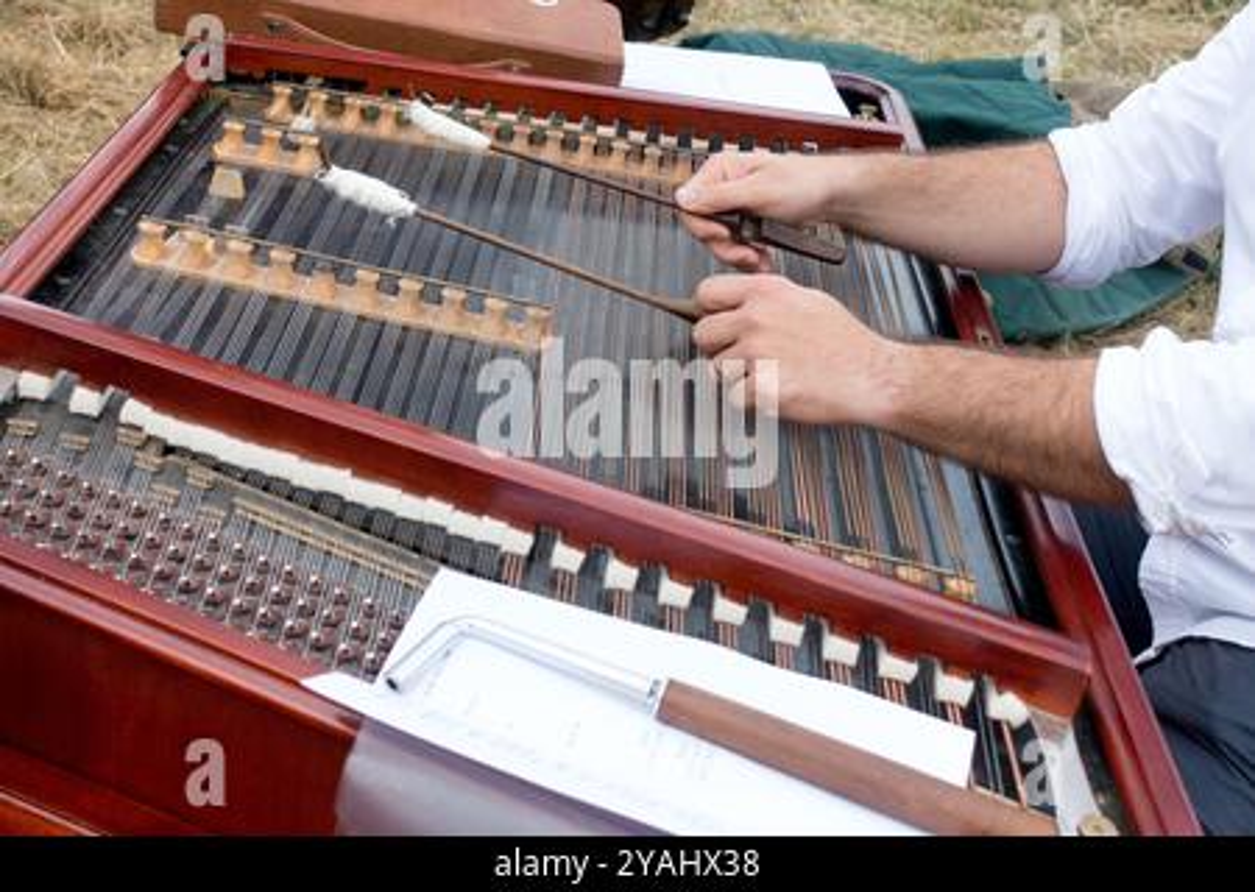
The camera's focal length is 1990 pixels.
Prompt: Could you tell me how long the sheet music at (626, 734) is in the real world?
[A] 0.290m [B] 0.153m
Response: [A] 0.290m

